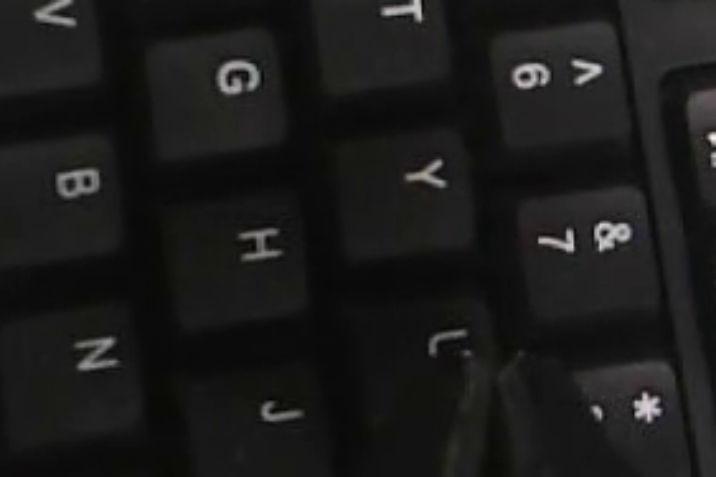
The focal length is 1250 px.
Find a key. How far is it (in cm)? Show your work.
Position in the image: (52, 194)
Opposite edges: (45, 144), (58, 262)
Size in the image = √((58 − 45)² + (262 − 144)²) = 119 px
True size ≈ 1.3 cm
Depth = focal length × true size ÷ size in the image = 1250 × 1.3 ÷ 119 = 13.7 cm
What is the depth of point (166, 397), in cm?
13.2
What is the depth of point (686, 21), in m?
0.140
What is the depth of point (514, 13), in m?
0.139
